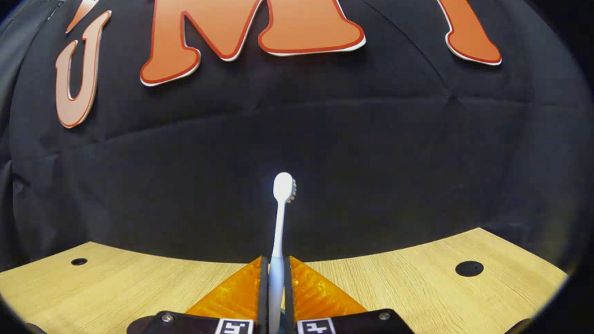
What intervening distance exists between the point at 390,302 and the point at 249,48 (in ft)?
1.482

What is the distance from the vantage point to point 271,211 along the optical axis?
13.57 inches

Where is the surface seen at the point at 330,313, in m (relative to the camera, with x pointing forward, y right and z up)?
(0.073, 0.016, -0.070)

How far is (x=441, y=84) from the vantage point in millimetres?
263

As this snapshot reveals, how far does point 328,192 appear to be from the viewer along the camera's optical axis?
0.329 meters

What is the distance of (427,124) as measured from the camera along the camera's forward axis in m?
0.286

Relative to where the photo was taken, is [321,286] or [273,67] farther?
[273,67]

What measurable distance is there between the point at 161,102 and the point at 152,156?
106 mm

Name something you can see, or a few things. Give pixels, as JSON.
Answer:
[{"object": "white toothbrush", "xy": [280, 223]}]

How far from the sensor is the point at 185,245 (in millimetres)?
382

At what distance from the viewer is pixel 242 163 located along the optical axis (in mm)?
317

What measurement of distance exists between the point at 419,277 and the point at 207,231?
0.384 m

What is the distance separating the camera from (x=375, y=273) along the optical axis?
1.070 feet

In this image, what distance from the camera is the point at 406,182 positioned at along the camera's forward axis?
320 mm

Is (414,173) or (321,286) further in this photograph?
(414,173)

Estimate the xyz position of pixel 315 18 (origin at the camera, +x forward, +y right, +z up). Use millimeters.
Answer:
(238, 33, 231)

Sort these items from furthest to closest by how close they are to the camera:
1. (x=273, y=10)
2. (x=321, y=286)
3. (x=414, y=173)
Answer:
(x=414, y=173) → (x=273, y=10) → (x=321, y=286)

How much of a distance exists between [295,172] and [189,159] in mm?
168
